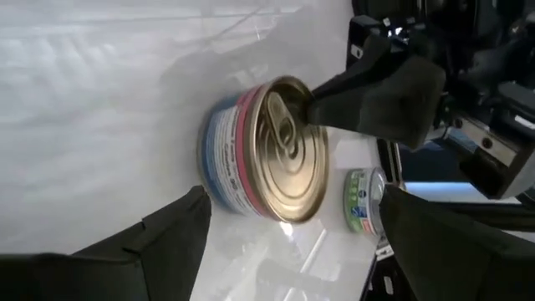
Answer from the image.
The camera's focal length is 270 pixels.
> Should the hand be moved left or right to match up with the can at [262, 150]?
left
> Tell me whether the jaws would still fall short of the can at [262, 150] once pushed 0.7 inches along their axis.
yep
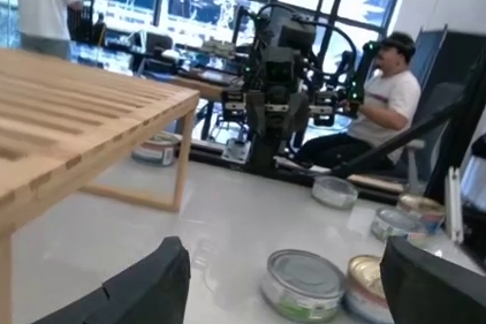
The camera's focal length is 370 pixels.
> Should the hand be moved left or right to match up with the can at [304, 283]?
right
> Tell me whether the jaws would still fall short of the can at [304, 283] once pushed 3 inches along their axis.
yep
